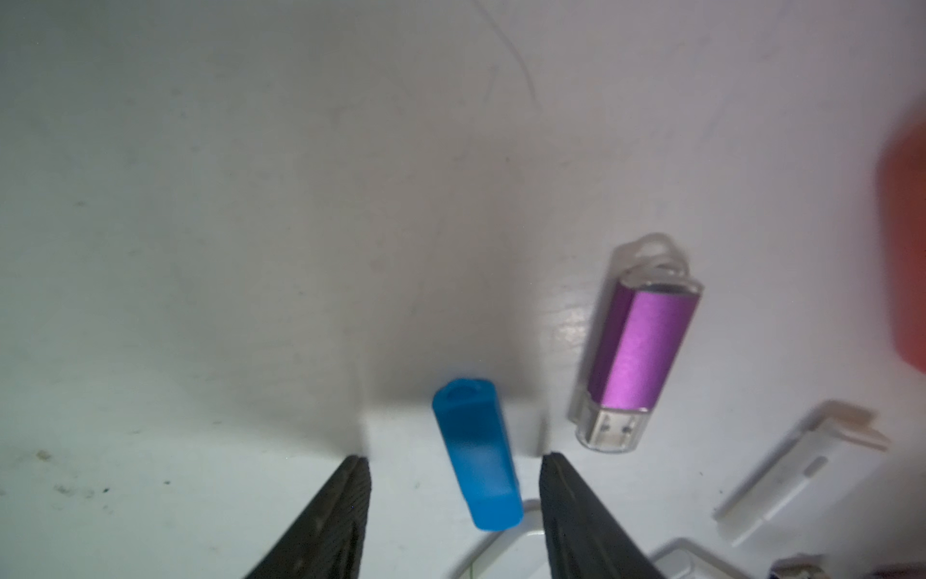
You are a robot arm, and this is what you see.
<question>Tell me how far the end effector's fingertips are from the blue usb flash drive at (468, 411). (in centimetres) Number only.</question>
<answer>2.2</answer>
